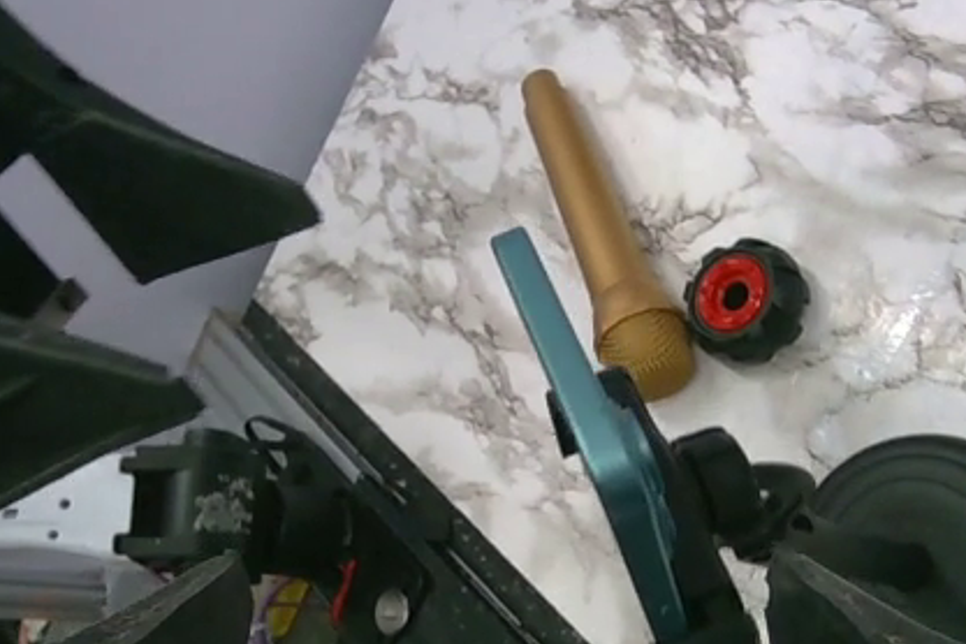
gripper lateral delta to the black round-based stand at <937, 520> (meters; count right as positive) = 0.165
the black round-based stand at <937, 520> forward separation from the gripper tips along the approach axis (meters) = 0.130
